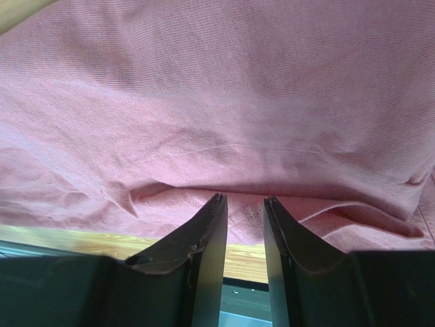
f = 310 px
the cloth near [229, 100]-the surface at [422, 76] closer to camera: The surface at [422, 76]
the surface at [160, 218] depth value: 22.4 centimeters
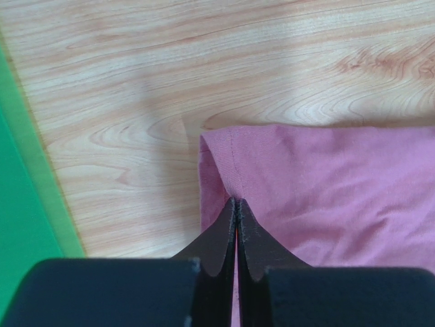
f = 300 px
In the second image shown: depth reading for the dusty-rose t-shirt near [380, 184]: 17.8 centimeters
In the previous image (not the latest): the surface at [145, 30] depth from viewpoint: 11.6 centimeters
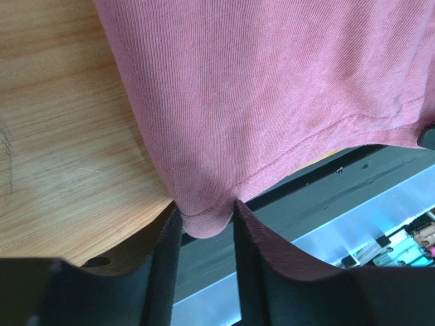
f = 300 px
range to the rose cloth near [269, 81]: 10.9 centimeters
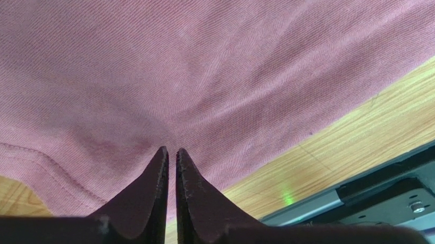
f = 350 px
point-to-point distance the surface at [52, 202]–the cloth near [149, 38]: 9.3 centimeters
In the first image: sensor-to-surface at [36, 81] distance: 14.7 centimeters
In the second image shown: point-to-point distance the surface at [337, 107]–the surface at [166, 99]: 9.8 centimeters
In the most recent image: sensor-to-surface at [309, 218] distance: 29.8 centimeters
